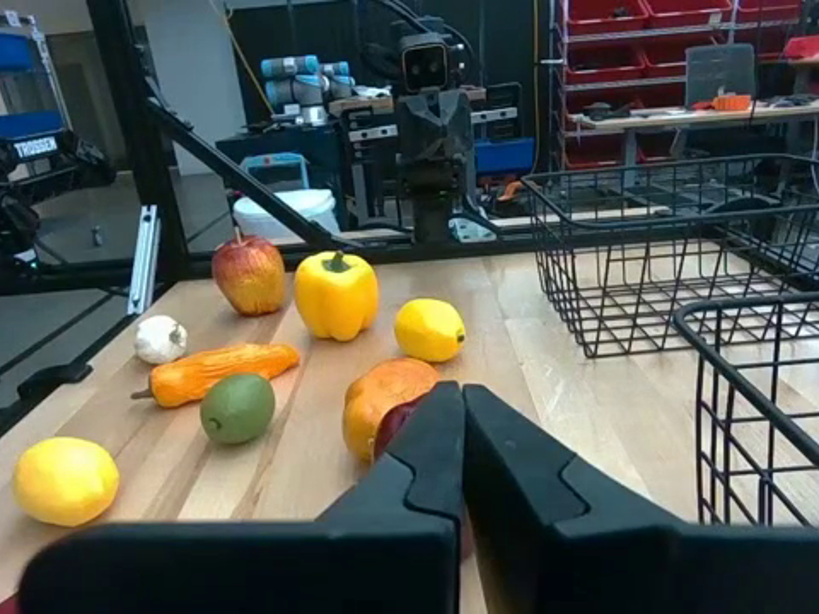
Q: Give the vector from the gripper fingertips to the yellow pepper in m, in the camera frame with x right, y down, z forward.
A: (-0.083, -0.050, 0.398)
